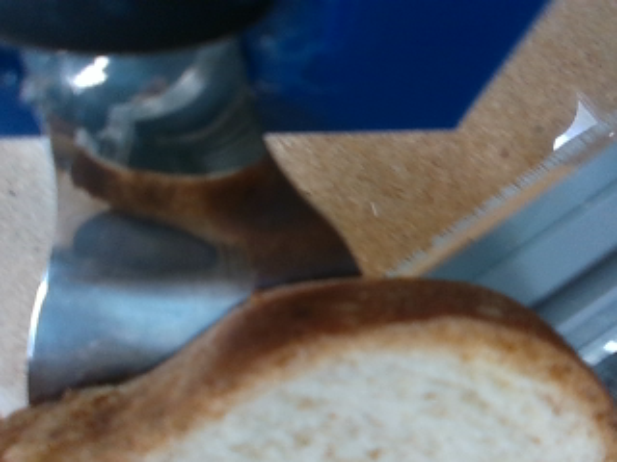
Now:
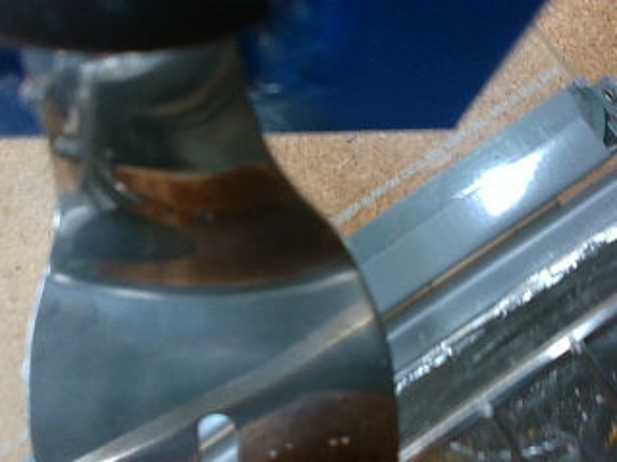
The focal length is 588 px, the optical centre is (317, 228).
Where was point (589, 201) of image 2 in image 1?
out of view
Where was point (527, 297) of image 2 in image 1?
out of view
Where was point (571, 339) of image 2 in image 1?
out of view
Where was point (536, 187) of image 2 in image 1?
out of view
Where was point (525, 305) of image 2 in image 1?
out of view
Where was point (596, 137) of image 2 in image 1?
out of view
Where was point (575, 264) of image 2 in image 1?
out of view
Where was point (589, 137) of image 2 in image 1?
out of view
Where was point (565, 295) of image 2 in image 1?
out of view
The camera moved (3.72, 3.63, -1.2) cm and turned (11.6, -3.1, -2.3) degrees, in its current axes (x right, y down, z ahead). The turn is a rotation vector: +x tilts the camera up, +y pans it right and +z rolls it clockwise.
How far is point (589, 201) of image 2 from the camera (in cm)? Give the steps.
In image 1: out of view, so can't triangulate
Depth by eye ~ 14.8 cm
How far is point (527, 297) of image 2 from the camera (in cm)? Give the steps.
In image 1: out of view, so can't triangulate
Depth by eye ~ 14.1 cm
